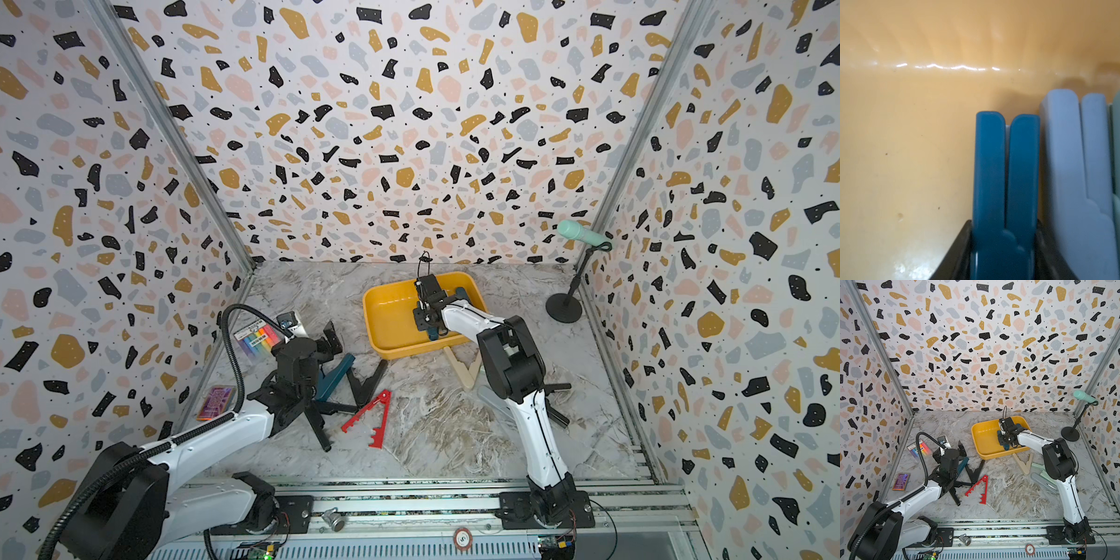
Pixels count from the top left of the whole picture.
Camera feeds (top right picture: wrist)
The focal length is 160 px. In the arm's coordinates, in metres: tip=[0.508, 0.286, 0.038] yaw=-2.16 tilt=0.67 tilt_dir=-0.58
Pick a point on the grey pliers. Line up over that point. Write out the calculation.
Grey pliers: at (1076, 157)
Going straight down, the gripper lands at: (1004, 228)
Offset right in the picture ≈ 0.037 m
Offset up in the picture ≈ 0.038 m
Picture right, in the arm's axes = (cos(yaw), sin(yaw)) = (cos(-2.16), sin(-2.16)) = (-0.556, -0.831)
Picture up, in the arm's axes = (-sin(yaw), cos(yaw)) = (0.831, -0.556)
Move = offset right * picture right + offset up * picture up = 0.037 * (-0.556, -0.831) + 0.038 * (0.831, -0.556) = (0.011, -0.052) m
Target = tip + move = (0.508, 0.286) + (0.011, -0.052) = (0.519, 0.234) m
Distance to move = sqrt(0.011^2 + (-0.052)^2) = 0.053 m
Lined up already (within 0.02 m)? 0.053 >= 0.02, so no
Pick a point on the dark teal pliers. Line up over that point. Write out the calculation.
Dark teal pliers: at (1006, 170)
Going straight down, the gripper lands at: (1004, 228)
Offset right in the picture ≈ 0.000 m
Offset up in the picture ≈ 0.032 m
Picture right, in the arm's axes = (cos(yaw), sin(yaw)) = (cos(-2.16), sin(-2.16)) = (-0.556, -0.831)
Picture up, in the arm's axes = (-sin(yaw), cos(yaw)) = (0.831, -0.556)
Move = offset right * picture right + offset up * picture up = 0.000 * (-0.556, -0.831) + 0.032 * (0.831, -0.556) = (0.027, -0.018) m
Target = tip + move = (0.508, 0.286) + (0.027, -0.018) = (0.535, 0.268) m
Distance to move = sqrt(0.027^2 + (-0.018)^2) = 0.032 m
Lined up already (within 0.02 m)? 0.032 >= 0.02, so no
